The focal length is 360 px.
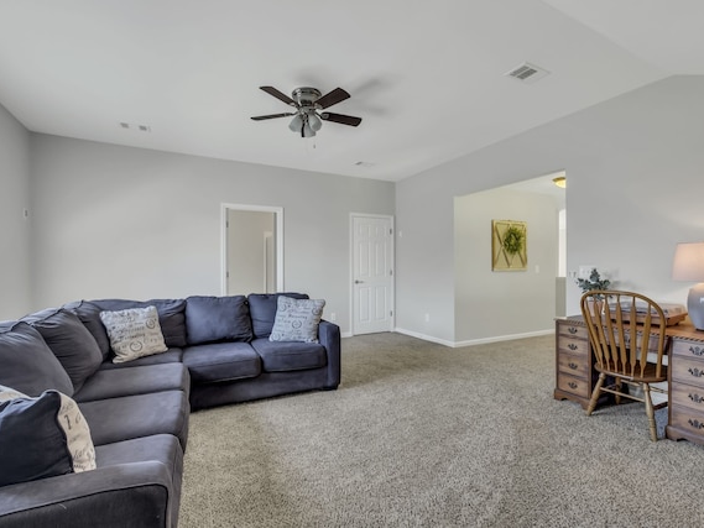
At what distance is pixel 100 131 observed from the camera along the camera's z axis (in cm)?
398

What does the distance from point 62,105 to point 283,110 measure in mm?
2037

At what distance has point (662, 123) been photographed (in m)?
2.90

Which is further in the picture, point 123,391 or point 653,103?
point 653,103

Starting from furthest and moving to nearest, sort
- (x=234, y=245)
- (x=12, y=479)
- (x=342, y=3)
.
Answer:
1. (x=234, y=245)
2. (x=342, y=3)
3. (x=12, y=479)

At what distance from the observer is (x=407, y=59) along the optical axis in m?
2.59

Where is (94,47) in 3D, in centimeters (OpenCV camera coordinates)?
(-174, -146, 245)

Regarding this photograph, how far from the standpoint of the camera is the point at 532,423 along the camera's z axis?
2614 millimetres

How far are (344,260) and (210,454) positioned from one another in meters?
3.82

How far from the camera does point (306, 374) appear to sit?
3.23 m

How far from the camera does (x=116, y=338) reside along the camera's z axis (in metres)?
2.83

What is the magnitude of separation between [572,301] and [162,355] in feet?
12.3

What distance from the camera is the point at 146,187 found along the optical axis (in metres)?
4.52

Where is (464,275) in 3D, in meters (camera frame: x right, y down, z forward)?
(1.58, 0.16, 5.10)

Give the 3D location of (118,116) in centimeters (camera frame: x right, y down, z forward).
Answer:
(-231, -146, 359)

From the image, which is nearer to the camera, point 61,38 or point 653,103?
point 61,38

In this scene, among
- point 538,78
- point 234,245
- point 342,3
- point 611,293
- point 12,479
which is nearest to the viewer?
point 12,479

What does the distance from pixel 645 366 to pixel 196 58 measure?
3802 millimetres

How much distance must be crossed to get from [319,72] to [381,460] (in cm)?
271

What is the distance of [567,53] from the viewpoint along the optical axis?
2.51 metres

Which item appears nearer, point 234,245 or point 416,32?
point 416,32

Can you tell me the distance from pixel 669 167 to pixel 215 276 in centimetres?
486

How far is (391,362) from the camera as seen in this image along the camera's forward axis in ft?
14.0
